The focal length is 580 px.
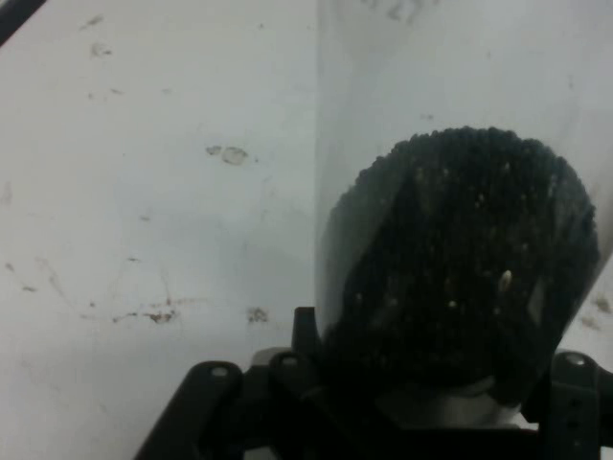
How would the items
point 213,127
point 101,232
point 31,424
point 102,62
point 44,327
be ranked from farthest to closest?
point 102,62
point 213,127
point 101,232
point 44,327
point 31,424

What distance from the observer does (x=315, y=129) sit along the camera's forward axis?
0.297 meters

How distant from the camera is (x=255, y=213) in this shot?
0.254 m

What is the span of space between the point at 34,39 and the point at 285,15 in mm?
152

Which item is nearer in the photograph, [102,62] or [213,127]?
[213,127]

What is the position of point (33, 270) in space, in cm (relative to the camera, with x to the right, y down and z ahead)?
(-10.7, 1.6, 22.9)

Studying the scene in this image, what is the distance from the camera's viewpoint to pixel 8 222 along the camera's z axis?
0.806ft

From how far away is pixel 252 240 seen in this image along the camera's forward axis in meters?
0.244

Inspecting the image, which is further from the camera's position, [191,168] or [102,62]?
[102,62]

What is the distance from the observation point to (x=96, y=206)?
254mm

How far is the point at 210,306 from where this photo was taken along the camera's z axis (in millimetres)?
220

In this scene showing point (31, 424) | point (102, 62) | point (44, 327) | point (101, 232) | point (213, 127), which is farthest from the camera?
point (102, 62)

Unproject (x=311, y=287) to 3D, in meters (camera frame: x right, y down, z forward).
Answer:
(0.002, 0.023, 0.228)

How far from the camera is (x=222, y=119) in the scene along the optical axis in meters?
0.299

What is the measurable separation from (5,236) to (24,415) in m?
0.084

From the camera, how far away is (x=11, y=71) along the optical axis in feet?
1.056

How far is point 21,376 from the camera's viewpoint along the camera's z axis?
19.9 cm

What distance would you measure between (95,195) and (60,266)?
0.041 meters

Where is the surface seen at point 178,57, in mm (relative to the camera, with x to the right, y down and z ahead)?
(-74, -100, 337)

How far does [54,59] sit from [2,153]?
3.24 inches

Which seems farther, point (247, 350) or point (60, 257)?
point (60, 257)

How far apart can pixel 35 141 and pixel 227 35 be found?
133 millimetres

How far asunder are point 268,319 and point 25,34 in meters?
0.253
